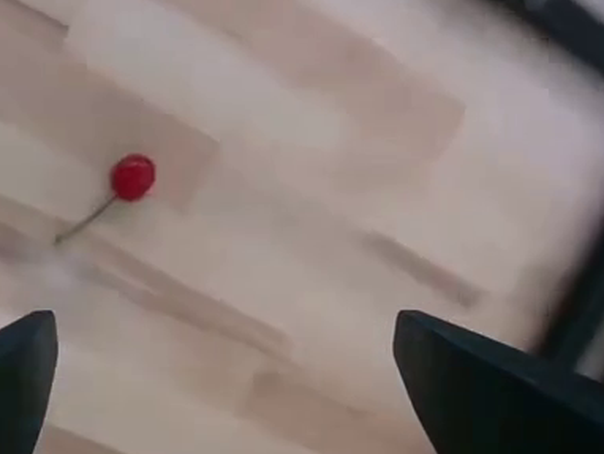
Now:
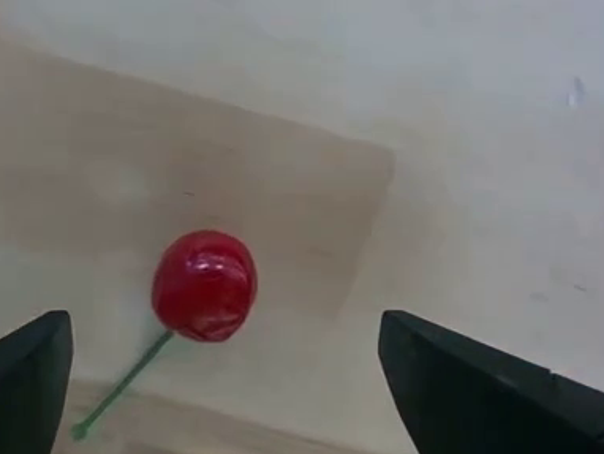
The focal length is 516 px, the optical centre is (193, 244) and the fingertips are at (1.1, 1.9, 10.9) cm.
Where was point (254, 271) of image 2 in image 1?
[156, 172]
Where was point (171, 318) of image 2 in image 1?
[118, 186]
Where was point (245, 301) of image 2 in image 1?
[150, 184]
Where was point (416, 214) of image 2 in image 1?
[227, 172]
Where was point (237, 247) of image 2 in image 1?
[151, 161]
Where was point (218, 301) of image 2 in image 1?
[140, 183]
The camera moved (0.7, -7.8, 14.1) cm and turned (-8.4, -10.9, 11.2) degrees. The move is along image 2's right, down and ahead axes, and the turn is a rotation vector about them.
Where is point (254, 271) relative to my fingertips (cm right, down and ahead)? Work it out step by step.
In image 1: (156, 172)
Lens distortion: small
Corrected for the turn = (156, 172) rotated by (8.4, 10.9, -11.2) degrees = (233, 92)
Shift in y = 92 - 271 = -179 px
Pixels from centre = 92 - 244 = -152 px
Depth = (focal length * move down - pixels from centre * move ahead) / shift = (516 * (-7.8) - (-152) * 14.1) / (-179) = (-4024.8 - (-2143.2)) / (-179) = -1881.6 / (-179) = 10.5 cm
Right of the camera = (x - centre x) * depth / focal length = (254 - 193) * 10.5 / 516 = 1.2 cm
Down from the camera = (y - centre y) * depth / focal length = (271 - 244) * 10.5 / 516 = 0.5 cm
From the fingertips = (right, down, depth) - fingertips = (1.2, 0.5, 10.5) - (1.1, 1.9, 10.9) = (0.1, -1.4, -0.4) cm
Between the fingers? maybe
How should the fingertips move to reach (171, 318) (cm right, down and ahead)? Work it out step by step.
In image 1: (118, 186)
Lens distortion: small
Corrected for the turn = (118, 186) rotated by (8.4, 10.9, -11.2) degrees = (198, 115)
Shift in y = 115 - 318 = -203 px
Pixels from centre = 115 - 244 = -129 px
Depth = (focal length * move down - pixels from centre * move ahead) / shift = (516 * (-7.8) - (-129) * 14.1) / (-203) = (-4024.8 - (-1818.9)) / (-203) = -2205.9 / (-203) = 10.9 cm
Right of the camera = (x - centre x) * depth / focal length = (171 - 193) * 10.9 / 516 = -0.5 cm
Down from the camera = (y - centre y) * depth / focal length = (318 - 244) * 10.9 / 516 = 1.6 cm
From the fingertips = (right, down, depth) - fingertips = (-0.5, 1.6, 10.9) - (1.1, 1.9, 10.9) = (-1.6, -0.3, 0.0) cm
Between the fingers? yes
